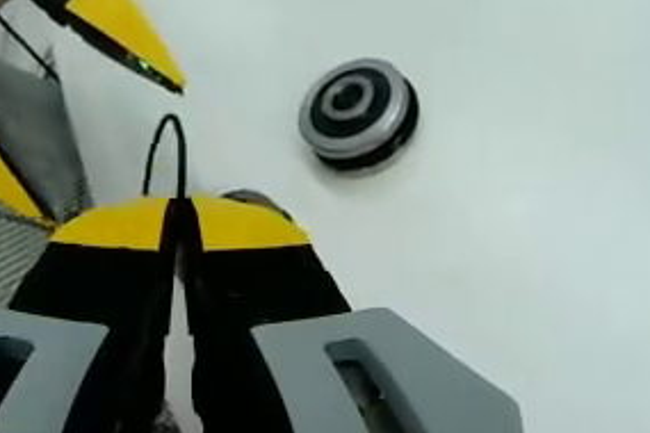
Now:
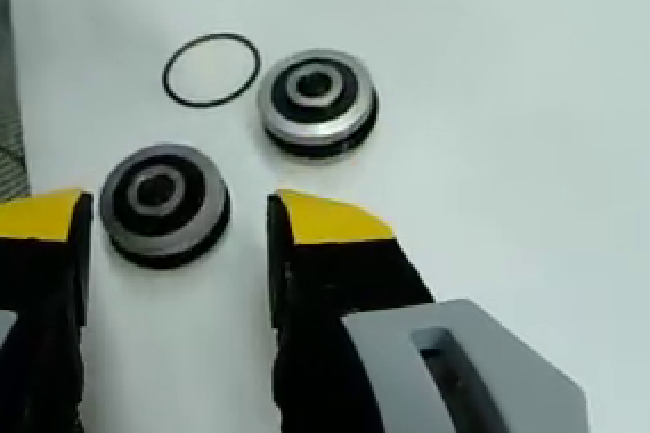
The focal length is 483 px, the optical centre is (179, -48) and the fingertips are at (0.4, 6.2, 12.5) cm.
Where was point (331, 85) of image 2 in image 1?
[363, 93]
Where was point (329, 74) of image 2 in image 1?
[359, 83]
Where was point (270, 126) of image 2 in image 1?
[315, 148]
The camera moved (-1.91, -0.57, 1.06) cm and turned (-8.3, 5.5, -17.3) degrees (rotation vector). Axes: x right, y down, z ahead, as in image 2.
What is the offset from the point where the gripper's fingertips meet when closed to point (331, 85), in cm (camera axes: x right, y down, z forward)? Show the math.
Same point in image 1: (363, 93)
Lens distortion: significant, but it mostly cancels in the depth
With the camera's turn undone = (363, 93) rotated by (8.3, -5.5, 17.3) degrees = (270, 56)
Shift in x = 270 - 331 = -61 px
Pixels from centre = 270 - 179 = 91 px
Depth = (focal length · move right - pixels from centre · move ahead) / shift = (483 · (-1.91) - 91 · 1.06) / (-61) = (-922.53 - 96.46) / (-61) = -1018.99 / (-61) = 16.7 cm
Right of the camera ≈ 5.6 cm
Down from the camera ≈ 4.9 cm
From the fingertips = (right, down, depth) - fingertips = (5.6, 4.9, 16.7) - (0.4, 6.2, 12.5) = (5.2, -1.3, 4.2) cm
Is that point where the fingertips would close? no
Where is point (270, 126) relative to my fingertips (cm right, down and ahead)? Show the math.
Same point in image 1: (315, 148)
Lens distortion: significant, but it mostly cancels in the depth
With the camera's turn undone = (315, 148) rotated by (8.3, -5.5, 17.3) degrees = (212, 91)
Shift in x = 212 - 270 = -58 px
Pixels from centre = 212 - 179 = 33 px
Depth = (focal length · move right - pixels from centre · move ahead) / shift = (483 · (-1.91) - 33 · 1.06) / (-58) = (-922.53 - 34.98) / (-58) = -957.51 / (-58) = 16.5 cm
Right of the camera ≈ 3.3 cm
Down from the camera ≈ 6.3 cm
From the fingertips = (right, down, depth) - fingertips = (3.3, 6.3, 16.5) - (0.4, 6.2, 12.5) = (2.9, 0.1, 4.0) cm
Is that point where the fingertips would close? no
